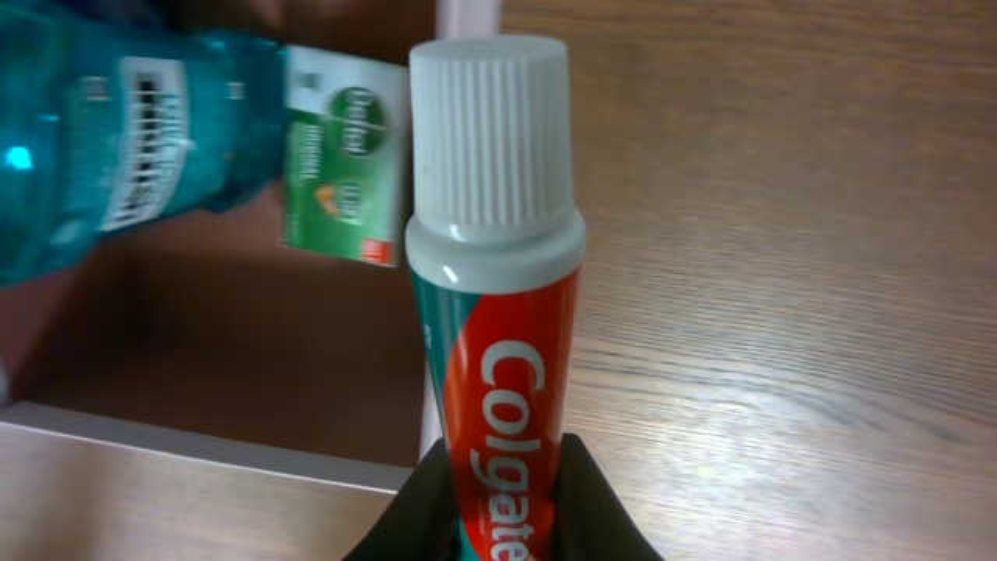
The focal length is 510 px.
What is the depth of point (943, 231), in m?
0.22
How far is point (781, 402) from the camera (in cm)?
26.0
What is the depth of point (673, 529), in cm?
29.8
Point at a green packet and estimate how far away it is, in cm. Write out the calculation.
Pixel: (348, 91)
Endpoints: (345, 255), (349, 56)
Apparent size = √((349 − 345)² + (255 − 56)²) = 199 px
Actual size ≈ 8.5 cm
Depth = focal length × actual size / apparent size = 510 × 8.5 / 199 = 21.8 cm
